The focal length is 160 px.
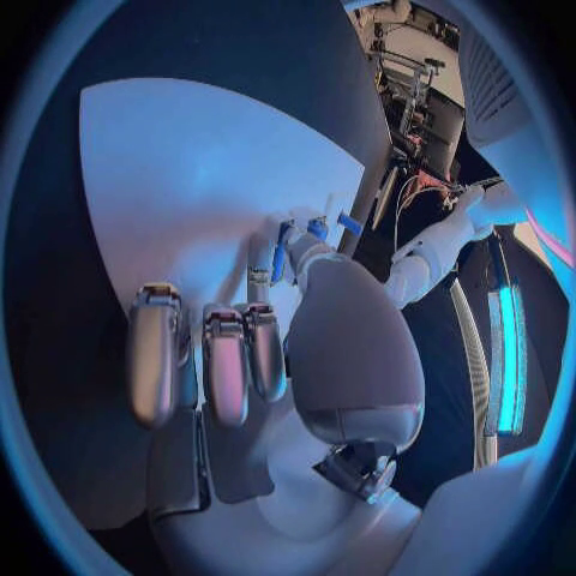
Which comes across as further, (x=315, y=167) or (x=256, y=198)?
(x=315, y=167)

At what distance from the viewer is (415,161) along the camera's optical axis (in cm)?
42.4

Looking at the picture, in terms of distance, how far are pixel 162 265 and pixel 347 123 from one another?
0.230 metres

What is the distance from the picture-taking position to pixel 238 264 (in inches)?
4.88

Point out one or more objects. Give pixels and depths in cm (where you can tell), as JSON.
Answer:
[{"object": "board", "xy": [180, 179], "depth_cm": 6.2}, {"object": "blue peg", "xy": [281, 253]}]

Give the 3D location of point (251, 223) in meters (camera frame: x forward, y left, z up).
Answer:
(0.116, 0.025, 0.037)

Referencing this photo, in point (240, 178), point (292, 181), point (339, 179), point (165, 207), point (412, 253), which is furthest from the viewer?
point (412, 253)

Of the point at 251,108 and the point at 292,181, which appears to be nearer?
the point at 251,108

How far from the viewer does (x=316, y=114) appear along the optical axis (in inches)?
4.37

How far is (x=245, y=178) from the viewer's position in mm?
93

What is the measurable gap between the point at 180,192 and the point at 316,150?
0.420 ft

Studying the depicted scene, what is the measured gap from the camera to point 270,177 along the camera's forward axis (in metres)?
0.109

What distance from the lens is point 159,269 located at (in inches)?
2.83

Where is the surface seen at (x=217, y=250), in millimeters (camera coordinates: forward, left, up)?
(102, 45, 19)

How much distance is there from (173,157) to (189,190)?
16 millimetres

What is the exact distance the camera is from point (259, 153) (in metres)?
0.091

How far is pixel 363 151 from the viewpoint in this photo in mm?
242

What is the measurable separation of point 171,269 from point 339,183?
0.225m
